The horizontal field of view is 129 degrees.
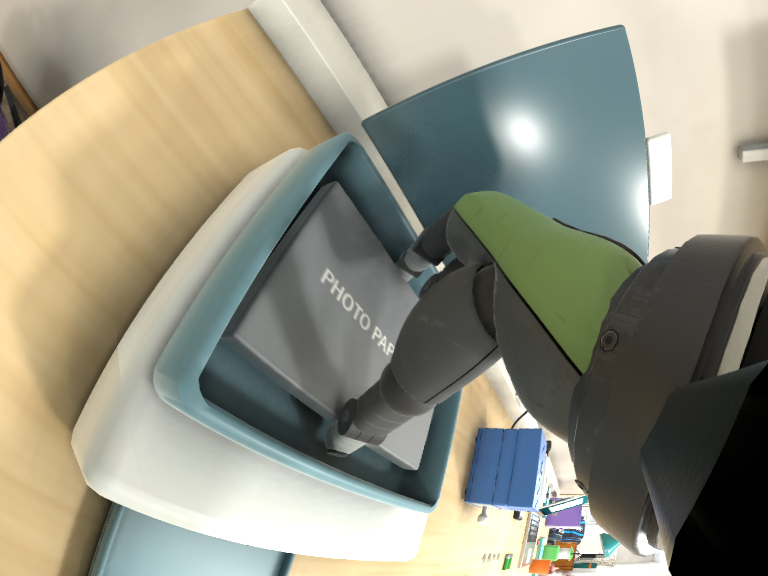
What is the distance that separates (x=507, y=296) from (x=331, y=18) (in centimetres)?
33.9

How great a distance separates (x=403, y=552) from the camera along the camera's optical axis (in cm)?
20.4

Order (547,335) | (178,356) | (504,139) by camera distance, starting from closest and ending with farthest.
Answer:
(547,335) < (178,356) < (504,139)

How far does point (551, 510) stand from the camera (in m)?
1.031

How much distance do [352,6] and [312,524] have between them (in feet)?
1.379

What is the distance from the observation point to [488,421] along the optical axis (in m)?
0.599

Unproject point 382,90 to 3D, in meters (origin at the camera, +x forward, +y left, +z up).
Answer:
(0.333, 0.002, 0.217)

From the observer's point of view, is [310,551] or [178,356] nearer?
[178,356]

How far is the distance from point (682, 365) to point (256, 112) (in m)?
0.279

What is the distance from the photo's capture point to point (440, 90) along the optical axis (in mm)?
143

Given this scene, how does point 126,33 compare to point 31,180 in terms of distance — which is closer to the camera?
point 31,180

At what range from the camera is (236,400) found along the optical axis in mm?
122

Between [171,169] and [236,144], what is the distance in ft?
0.187

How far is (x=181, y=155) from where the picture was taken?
174 millimetres

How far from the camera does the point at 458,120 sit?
6.03 inches

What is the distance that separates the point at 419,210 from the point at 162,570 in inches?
10.00

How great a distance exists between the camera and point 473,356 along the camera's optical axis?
90 mm

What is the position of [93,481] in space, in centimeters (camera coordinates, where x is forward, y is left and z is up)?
(7.1, 9.6, -6.4)

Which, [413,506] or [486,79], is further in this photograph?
[413,506]

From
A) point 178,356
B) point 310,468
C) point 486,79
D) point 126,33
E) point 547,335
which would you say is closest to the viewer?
point 547,335

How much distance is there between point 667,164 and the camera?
15.1cm

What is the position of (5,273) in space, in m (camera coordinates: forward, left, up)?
(0.085, 0.170, 0.007)

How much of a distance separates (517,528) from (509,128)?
43.57 inches
